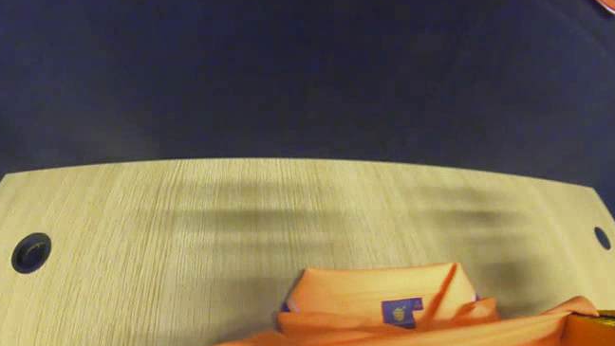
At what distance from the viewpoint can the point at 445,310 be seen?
225mm

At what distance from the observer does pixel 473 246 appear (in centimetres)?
29.9

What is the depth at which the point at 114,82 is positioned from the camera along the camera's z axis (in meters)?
0.26

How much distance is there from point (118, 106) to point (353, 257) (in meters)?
0.30

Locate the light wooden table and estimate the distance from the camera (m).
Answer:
(92,282), 0.217 m

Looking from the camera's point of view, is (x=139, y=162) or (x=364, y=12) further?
(x=139, y=162)

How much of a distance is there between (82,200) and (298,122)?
278mm

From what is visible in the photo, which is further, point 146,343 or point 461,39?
point 461,39

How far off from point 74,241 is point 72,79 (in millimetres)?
202

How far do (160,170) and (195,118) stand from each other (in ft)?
0.29

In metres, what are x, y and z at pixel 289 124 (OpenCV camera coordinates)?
(-0.018, -0.062, 0.336)

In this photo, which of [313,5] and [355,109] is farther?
[355,109]

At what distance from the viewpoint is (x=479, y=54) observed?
259mm

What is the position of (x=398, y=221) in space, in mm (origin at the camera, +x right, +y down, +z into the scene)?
(98, 55, 312)

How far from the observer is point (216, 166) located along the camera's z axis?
1.139ft

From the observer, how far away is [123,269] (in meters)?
0.23

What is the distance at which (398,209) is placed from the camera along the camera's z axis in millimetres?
327

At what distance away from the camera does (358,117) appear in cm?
33.2
